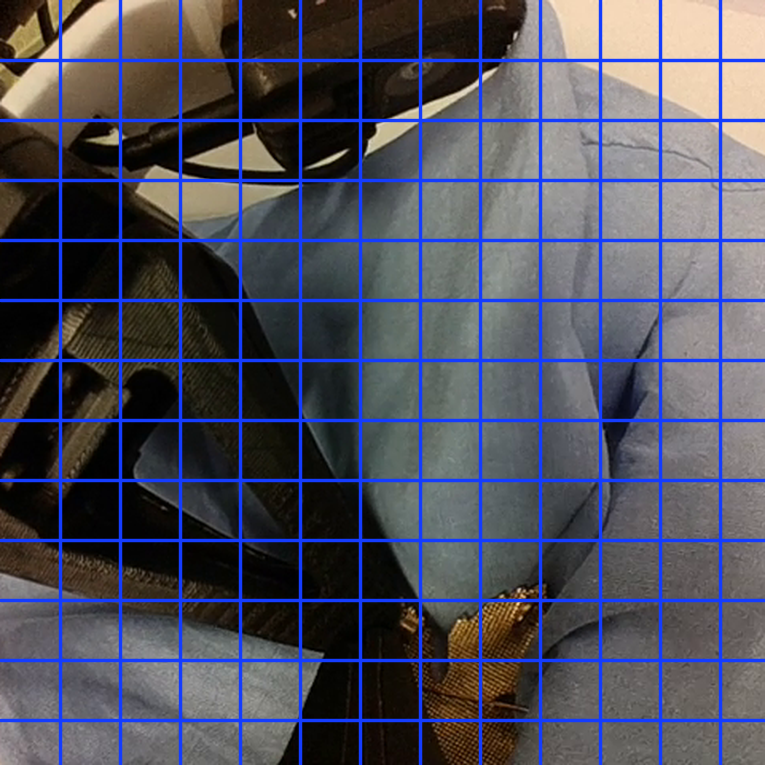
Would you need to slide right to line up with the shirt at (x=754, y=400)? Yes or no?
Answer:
yes
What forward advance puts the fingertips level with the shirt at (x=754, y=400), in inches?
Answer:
That'd be 0.8 inches.
